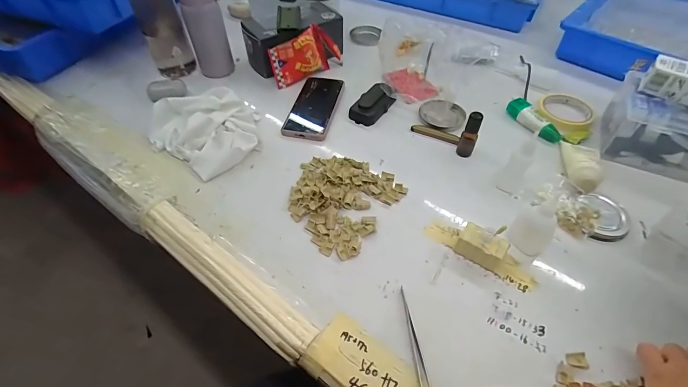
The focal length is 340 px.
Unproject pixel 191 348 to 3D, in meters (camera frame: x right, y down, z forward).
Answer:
(-0.494, 0.500, 1.107)

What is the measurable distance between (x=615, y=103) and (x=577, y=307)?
1.264ft

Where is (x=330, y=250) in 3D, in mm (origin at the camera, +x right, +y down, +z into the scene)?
(-17, 72, 430)

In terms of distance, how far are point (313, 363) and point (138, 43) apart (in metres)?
0.71

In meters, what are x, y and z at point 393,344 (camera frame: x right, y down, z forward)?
(0.053, 0.159, 0.360)

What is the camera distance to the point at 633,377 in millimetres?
336

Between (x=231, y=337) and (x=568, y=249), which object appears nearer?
(x=568, y=249)

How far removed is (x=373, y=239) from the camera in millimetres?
441

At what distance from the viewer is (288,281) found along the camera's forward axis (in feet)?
1.34

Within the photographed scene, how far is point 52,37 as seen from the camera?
2.121 ft

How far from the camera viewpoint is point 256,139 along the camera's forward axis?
54.1 cm

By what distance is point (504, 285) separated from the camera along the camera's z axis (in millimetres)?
403

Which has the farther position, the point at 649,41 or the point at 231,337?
the point at 231,337

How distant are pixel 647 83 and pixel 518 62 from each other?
263mm

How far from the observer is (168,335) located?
3.640 ft

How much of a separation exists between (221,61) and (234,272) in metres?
0.44

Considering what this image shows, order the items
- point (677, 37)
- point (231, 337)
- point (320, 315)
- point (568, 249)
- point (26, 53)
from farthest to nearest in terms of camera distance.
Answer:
point (231, 337)
point (677, 37)
point (26, 53)
point (568, 249)
point (320, 315)

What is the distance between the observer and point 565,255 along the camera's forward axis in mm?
433

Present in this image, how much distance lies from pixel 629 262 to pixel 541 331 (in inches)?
6.46

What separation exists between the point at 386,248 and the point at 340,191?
0.343ft

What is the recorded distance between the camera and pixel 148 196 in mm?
483

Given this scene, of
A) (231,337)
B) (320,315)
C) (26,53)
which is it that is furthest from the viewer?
(231,337)

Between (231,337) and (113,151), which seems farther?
(231,337)
